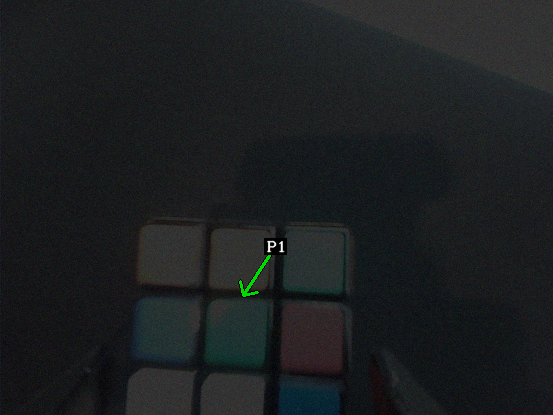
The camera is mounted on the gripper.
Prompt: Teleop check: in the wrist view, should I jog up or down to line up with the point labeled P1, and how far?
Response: About 0.009 m up.

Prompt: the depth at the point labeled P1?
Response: I'd estimate 0.101 m.

